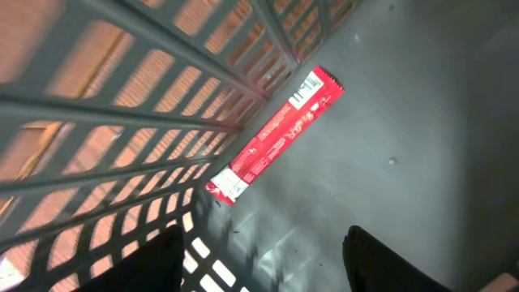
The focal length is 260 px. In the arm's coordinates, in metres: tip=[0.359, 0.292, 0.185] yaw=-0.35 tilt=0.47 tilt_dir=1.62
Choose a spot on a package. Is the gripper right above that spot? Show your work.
Package: pixel (319, 92)
Where the gripper would land: (292, 177)
Error right in the image ≈ 0.024 m
Error up in the image ≈ 0.079 m
Image right, in the arm's axes = (cos(yaw), sin(yaw)) = (cos(-0.35), sin(-0.35)) = (0.939, -0.343)
Image up, in the arm's axes = (-sin(yaw), cos(yaw)) = (0.343, 0.939)
Move = error right × image right + error up × image up = 0.024 × (0.939, -0.343) + 0.079 × (0.343, 0.939) = (0.050, 0.066) m
Target = tip + move = (0.359, 0.292) + (0.050, 0.066) = (0.409, 0.358) m
Length of the move = √(0.050² + 0.066²) = 0.083 m
Lined up (within 0.02 m)? 0.083 ≥ 0.02, so no
